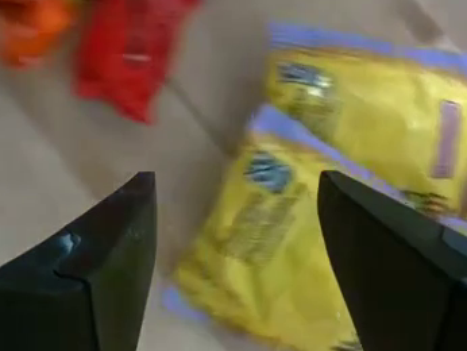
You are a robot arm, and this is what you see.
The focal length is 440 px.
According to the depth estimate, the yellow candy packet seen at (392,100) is 13.7 centimetres from the camera.
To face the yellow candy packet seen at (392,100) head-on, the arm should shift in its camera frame up.
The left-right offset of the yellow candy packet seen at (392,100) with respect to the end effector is 4.7 centimetres to the right.
